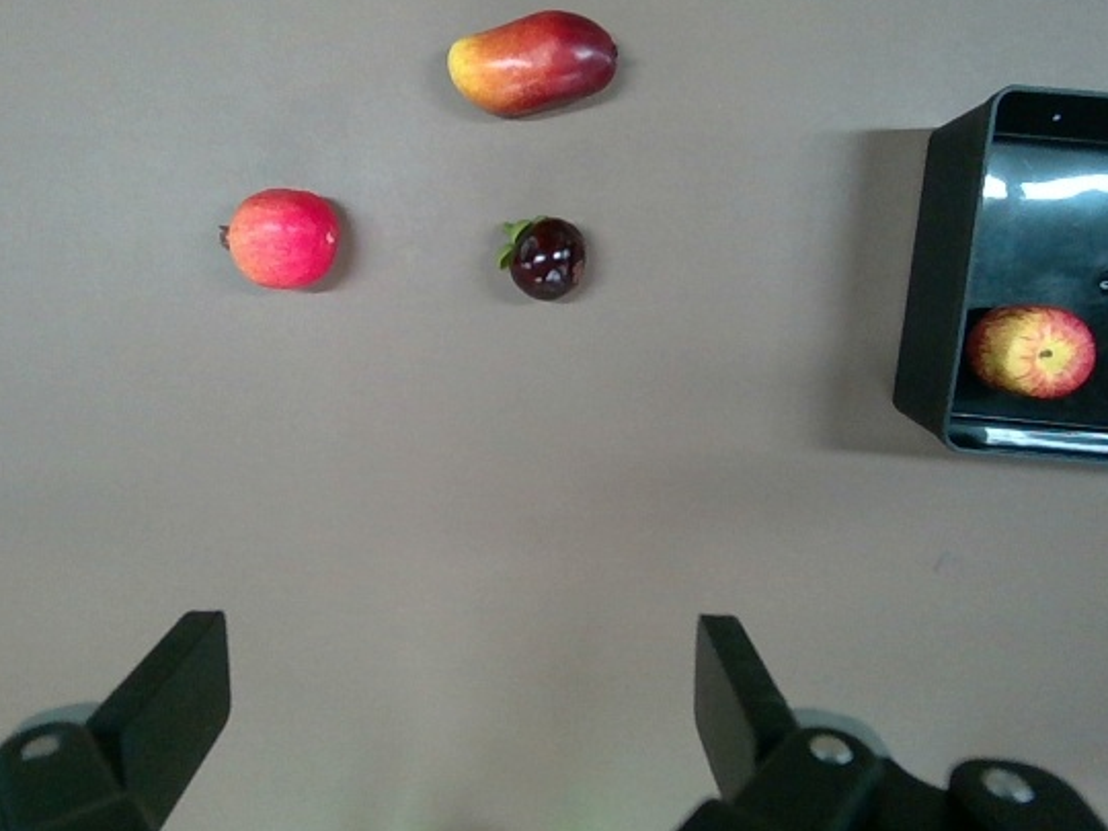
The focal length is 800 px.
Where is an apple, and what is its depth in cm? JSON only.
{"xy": [1029, 351], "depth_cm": 55.7}
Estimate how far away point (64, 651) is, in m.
0.688
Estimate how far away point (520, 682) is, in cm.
67.5
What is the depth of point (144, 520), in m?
0.670
